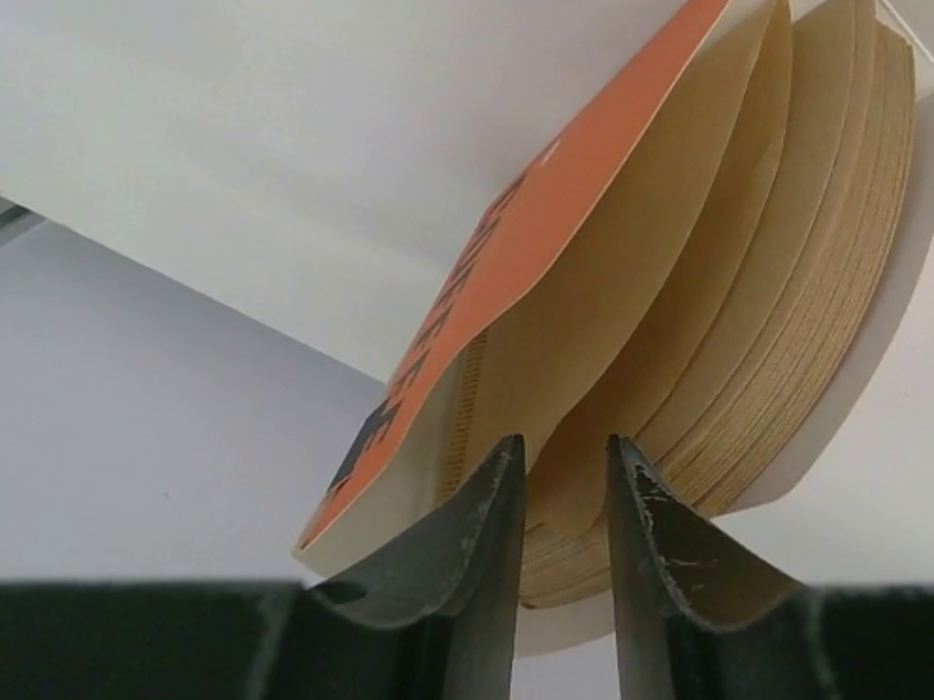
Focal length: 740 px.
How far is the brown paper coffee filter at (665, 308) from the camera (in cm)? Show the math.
Real size ≈ 11.3 cm
Endpoints: (555, 529), (790, 61)
Apparent size = √((790 - 555)² + (529 - 61)²) = 524 px
Distance from the camera = focal length × real size / apparent size = 740 × 11.3 / 524 = 16.0 cm
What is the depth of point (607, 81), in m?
0.197
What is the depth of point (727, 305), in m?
0.146
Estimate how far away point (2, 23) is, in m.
0.293
